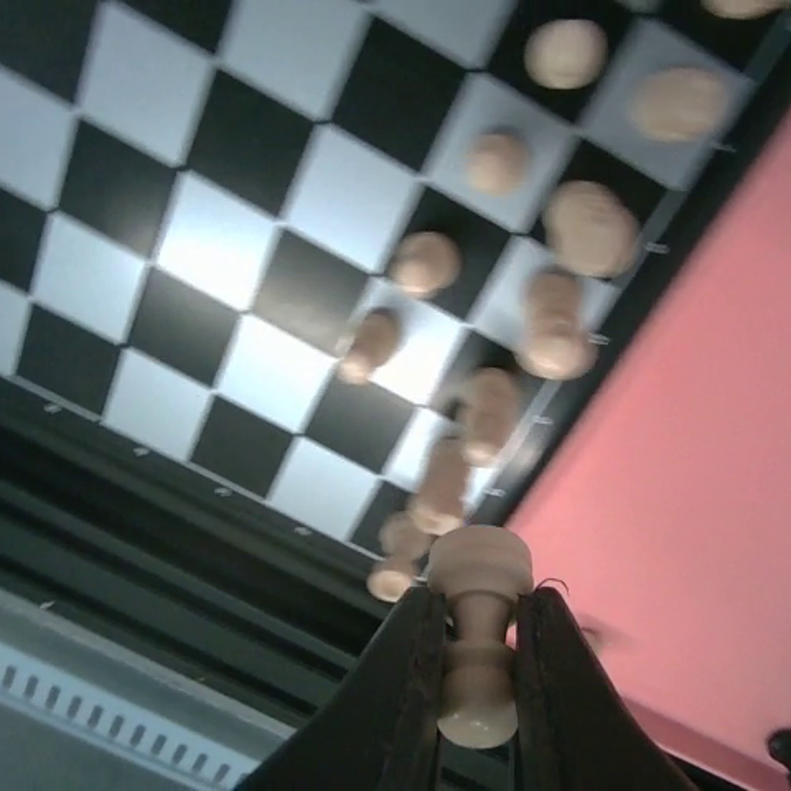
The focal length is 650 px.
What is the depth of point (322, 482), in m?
0.226
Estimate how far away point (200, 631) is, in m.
0.284
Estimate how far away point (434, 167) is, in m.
0.181
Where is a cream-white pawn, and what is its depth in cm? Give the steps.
Pixel: (478, 564)
Endpoints: (481, 526), (481, 748)
Size in pixels = 748 - 526 = 222 px
Physical size ~ 3.0 cm
Distance from the camera = focal length * physical size / size in pixels = 650 * 3.0 / 222 = 8.8 cm
